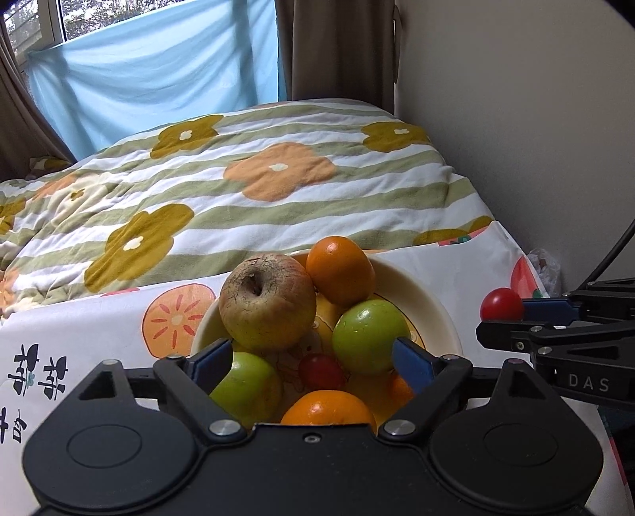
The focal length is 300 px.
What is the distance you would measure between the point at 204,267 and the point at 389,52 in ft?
3.862

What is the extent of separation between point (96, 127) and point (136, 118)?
0.242 meters

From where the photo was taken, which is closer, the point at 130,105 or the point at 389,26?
the point at 389,26

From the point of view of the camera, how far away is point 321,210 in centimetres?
63.0

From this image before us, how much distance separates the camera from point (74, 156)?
1122 millimetres

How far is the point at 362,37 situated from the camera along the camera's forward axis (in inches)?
38.21

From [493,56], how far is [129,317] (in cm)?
101.3

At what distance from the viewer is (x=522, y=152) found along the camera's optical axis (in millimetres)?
603

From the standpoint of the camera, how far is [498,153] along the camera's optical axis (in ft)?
2.289

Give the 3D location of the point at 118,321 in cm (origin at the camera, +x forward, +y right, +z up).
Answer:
(25.9, -20.1, -4.8)

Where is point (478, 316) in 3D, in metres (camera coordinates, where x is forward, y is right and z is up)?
(0.248, 0.158, -0.039)

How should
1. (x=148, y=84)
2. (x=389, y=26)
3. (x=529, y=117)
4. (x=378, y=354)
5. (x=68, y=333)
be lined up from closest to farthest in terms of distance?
(x=378, y=354) < (x=68, y=333) < (x=529, y=117) < (x=389, y=26) < (x=148, y=84)

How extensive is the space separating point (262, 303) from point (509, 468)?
16.9cm

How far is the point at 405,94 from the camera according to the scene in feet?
3.492

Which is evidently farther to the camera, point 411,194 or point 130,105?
point 130,105

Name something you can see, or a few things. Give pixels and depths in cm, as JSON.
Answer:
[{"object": "cream bowl", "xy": [433, 302], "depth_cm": 22.3}, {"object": "wall", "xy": [516, 119], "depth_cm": 58.0}, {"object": "small red tomato", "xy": [320, 371], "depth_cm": 19.4}, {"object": "brown apple", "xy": [268, 302], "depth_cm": 19.1}]

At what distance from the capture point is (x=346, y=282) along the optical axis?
0.699 feet

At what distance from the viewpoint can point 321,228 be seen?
1.948 feet
